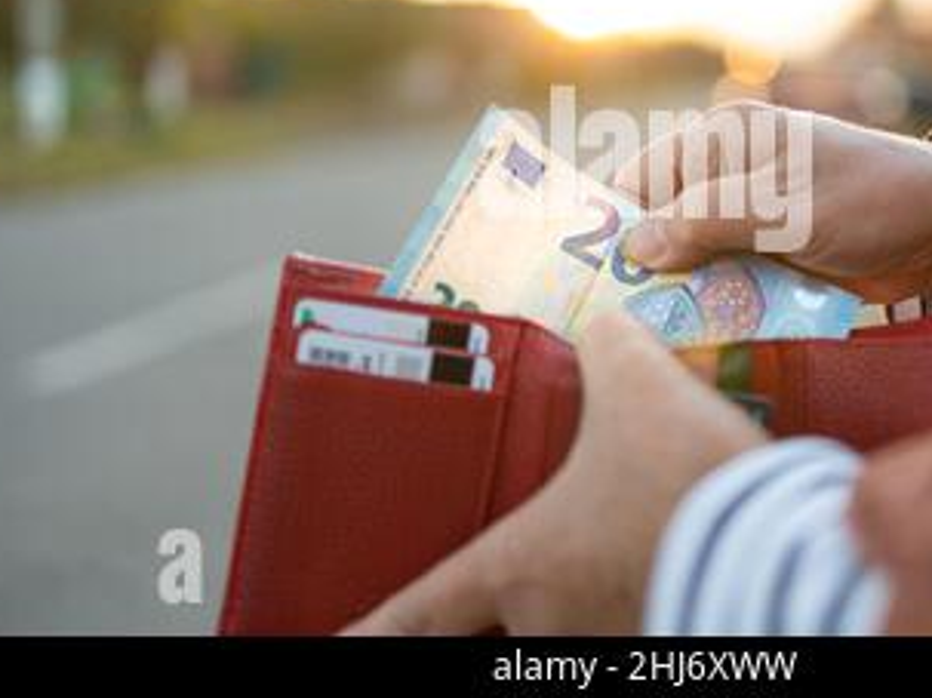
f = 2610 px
The camera sees the credit card in wallet located at (392,361) at a depth of 62.0 cm.
The red leather wallet located at (490,447) lies at a distance from the credit card in wallet located at (392,361) of about 3.2 cm.
Between the 20 euro note and the red leather wallet located at (490,447), the object deeper in the scene is the 20 euro note.
